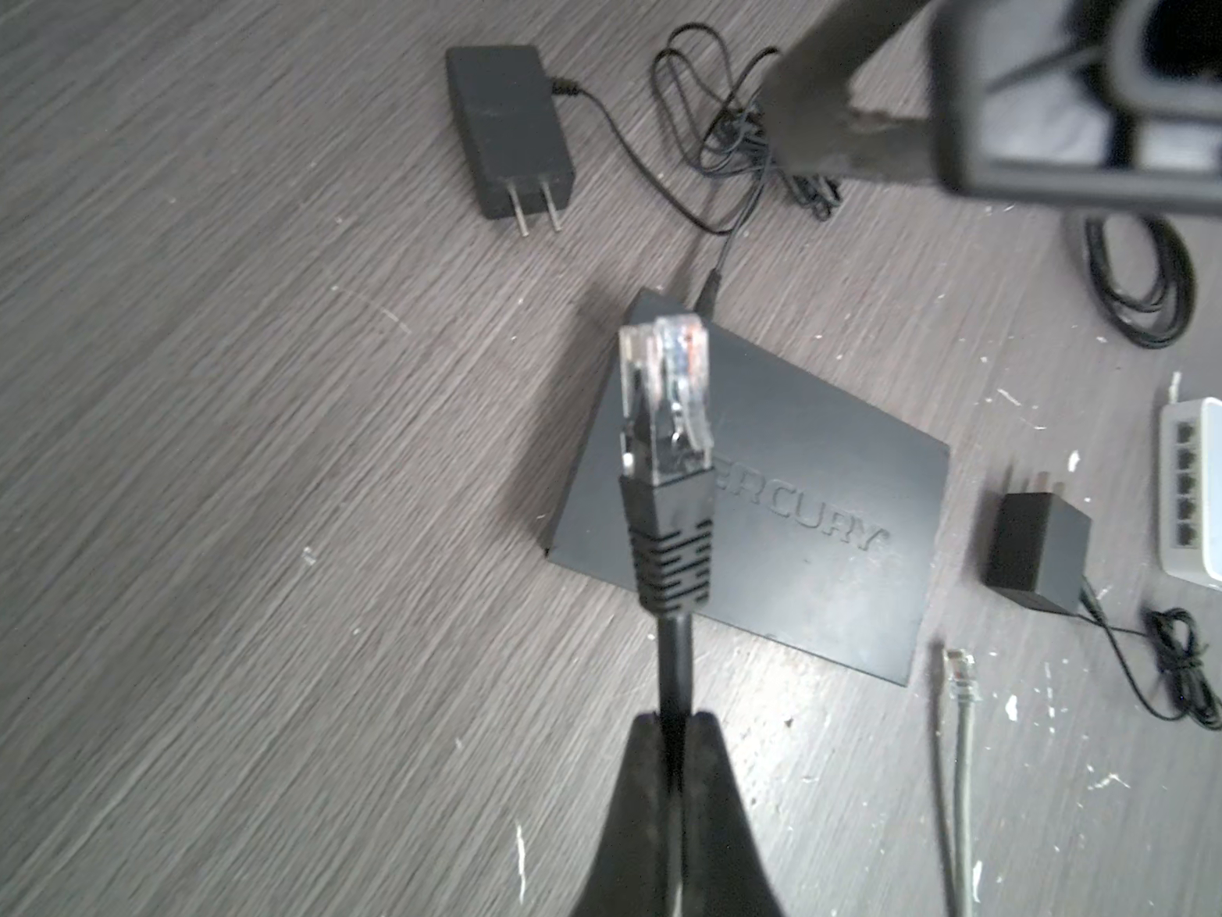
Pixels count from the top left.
1. To pick up the adapter near (514, 141), how wide is it across? In cm, please.
3.6 cm.
2. Which is the closer of the two, the plug near (1034, 571) or the adapter near (514, 141)?
The adapter.
3. How distant is the plug near (1034, 571) from the adapter near (514, 141)? In cm, please.
29.0 cm.
